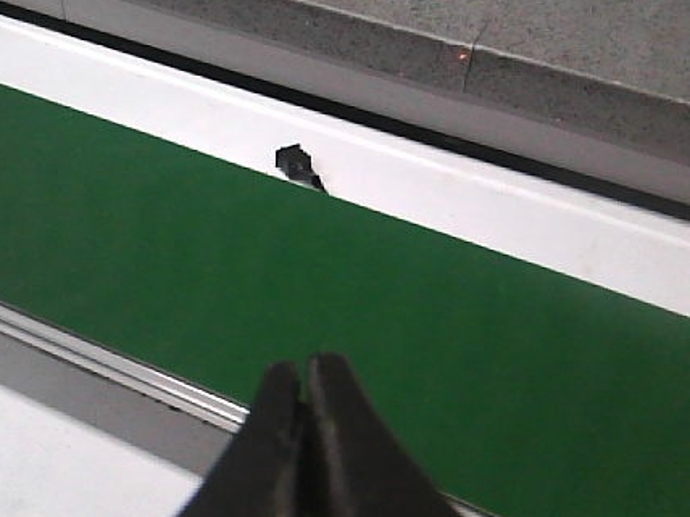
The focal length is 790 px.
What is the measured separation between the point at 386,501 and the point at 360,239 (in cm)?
35.0

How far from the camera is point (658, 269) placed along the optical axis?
21.14 inches

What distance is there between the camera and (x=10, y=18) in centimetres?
69.2

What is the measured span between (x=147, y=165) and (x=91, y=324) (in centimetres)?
12.4

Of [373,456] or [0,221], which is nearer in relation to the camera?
[373,456]

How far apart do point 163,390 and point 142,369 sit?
13mm

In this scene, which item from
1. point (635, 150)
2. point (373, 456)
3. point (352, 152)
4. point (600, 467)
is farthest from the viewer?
point (352, 152)

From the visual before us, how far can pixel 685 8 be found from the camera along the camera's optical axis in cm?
60.9

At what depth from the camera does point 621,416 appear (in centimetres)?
36.3

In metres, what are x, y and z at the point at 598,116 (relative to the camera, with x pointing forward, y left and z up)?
(0.536, -0.168, 0.095)

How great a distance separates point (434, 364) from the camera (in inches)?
14.65

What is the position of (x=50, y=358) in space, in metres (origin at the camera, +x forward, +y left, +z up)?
(0.406, 0.151, -0.051)

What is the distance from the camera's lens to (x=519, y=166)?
0.60 metres

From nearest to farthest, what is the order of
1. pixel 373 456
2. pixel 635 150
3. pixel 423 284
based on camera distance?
1. pixel 373 456
2. pixel 423 284
3. pixel 635 150

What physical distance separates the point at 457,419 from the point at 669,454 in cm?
8.9

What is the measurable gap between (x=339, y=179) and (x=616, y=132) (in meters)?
0.19

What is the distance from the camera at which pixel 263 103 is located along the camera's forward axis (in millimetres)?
631

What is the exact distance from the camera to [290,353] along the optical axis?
14.46 inches

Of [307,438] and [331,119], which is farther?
[331,119]

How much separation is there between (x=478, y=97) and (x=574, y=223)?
110 mm

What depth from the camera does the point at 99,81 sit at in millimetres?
632

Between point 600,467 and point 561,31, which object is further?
point 561,31

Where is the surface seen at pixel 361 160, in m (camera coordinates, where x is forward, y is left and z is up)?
(0.589, -0.013, 0.073)
